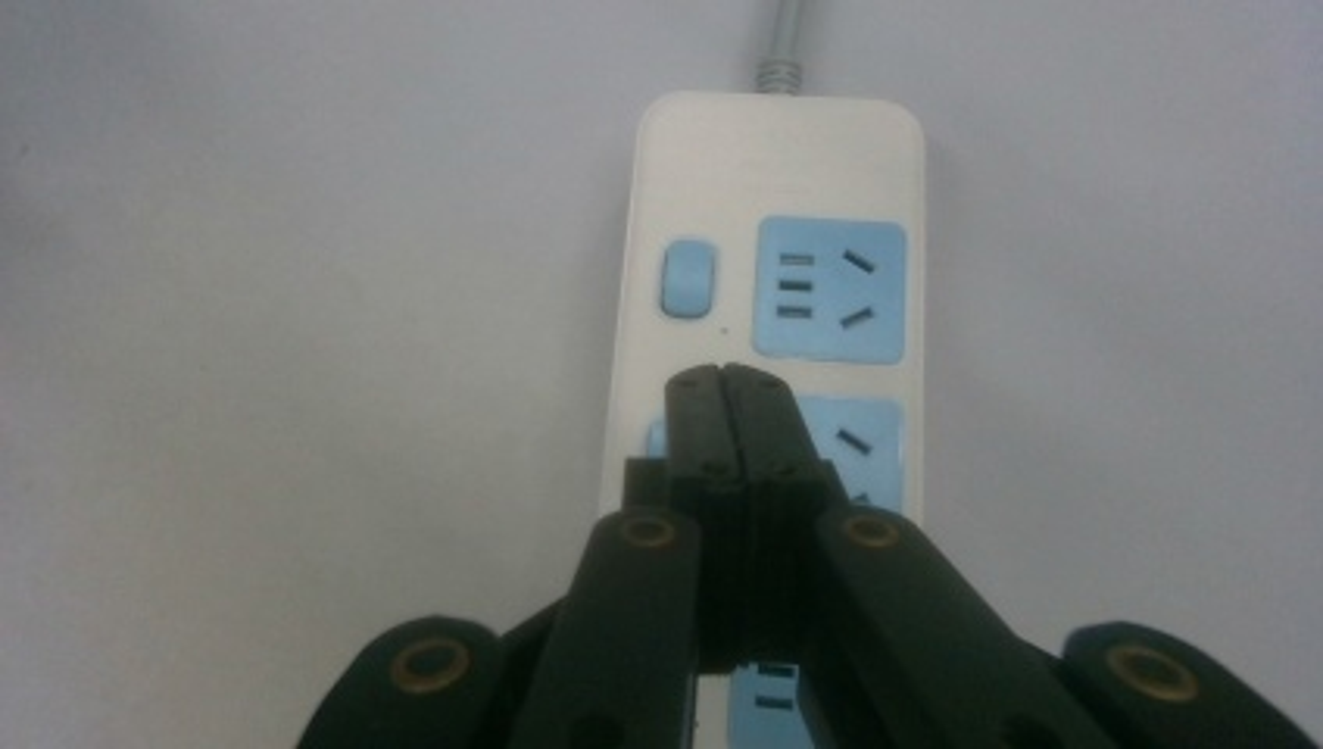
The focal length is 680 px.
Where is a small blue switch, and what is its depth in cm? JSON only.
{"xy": [688, 276], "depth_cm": 15.8}
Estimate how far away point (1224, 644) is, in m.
0.165
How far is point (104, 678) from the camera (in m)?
0.178
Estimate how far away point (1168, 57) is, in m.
0.195
